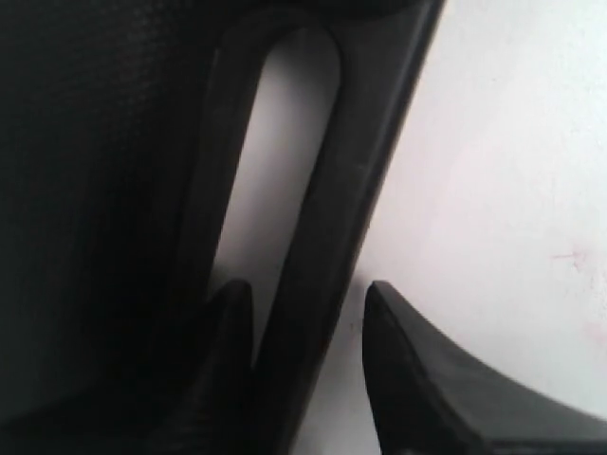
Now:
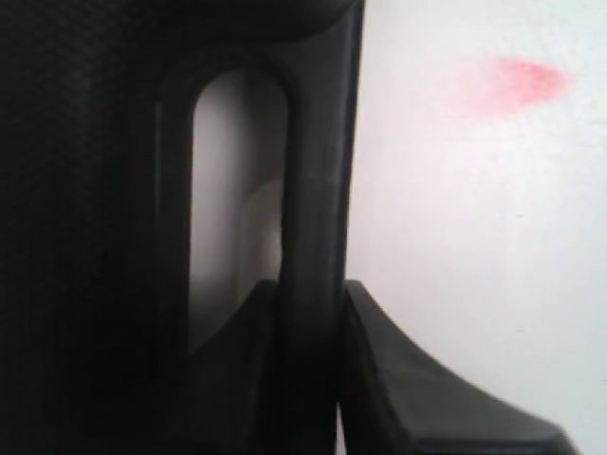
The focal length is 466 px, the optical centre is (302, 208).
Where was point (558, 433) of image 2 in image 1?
on the gripper
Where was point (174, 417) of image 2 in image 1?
on the gripper
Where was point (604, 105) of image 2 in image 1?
out of view
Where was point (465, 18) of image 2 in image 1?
out of view
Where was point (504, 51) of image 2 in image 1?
out of view
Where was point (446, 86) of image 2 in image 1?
out of view
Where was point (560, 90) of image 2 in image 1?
out of view
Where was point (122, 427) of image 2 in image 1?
on the gripper
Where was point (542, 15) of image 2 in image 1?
out of view
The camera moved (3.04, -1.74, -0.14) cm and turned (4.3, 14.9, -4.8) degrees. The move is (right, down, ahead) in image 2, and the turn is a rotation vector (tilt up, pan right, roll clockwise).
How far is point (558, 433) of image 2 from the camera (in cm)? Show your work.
In image 1: it moves with the camera, so can't triangulate
Estimated depth ≈ 5.5 cm
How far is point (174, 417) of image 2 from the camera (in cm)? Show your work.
In image 1: it moves with the camera, so can't triangulate
Estimated depth ≈ 5.7 cm
